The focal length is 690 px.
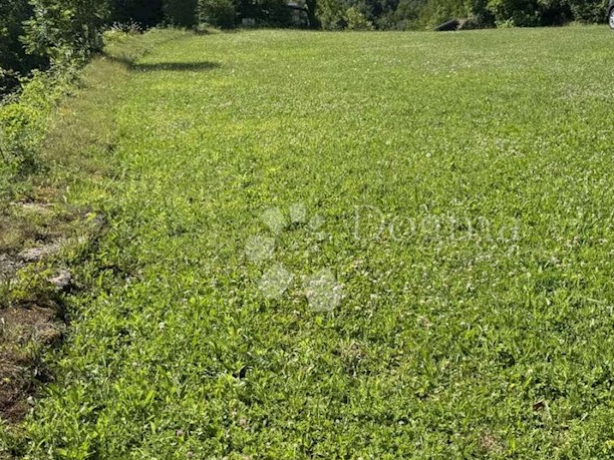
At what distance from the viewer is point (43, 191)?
7283mm

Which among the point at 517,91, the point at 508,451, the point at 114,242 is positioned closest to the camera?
the point at 508,451

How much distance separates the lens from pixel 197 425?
3384 millimetres

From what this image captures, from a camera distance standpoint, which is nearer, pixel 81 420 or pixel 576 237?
pixel 81 420

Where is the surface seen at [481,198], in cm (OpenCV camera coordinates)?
(153, -27, 593)

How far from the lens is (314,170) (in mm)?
7322

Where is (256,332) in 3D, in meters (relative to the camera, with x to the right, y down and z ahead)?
(-0.29, 0.62, 4.21)

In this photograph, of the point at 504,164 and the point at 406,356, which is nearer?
the point at 406,356

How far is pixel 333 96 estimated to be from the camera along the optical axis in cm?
1185

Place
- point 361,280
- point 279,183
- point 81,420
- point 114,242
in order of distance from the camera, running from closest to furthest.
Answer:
point 81,420
point 361,280
point 114,242
point 279,183

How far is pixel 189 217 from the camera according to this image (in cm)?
625

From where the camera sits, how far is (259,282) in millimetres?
4889

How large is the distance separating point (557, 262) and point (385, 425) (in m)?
2.01

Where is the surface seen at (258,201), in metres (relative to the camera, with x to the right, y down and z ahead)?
(-0.42, -0.25, 6.52)

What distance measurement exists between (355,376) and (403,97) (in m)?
8.05

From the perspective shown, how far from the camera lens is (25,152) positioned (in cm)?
822

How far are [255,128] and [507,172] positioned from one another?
4198mm

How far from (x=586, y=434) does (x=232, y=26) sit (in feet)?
122

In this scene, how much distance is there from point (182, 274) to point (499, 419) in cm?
274

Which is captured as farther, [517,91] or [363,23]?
[363,23]

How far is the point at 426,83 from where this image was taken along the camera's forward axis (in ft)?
40.2

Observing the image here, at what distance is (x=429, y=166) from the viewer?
7040mm

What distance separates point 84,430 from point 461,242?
9.55ft
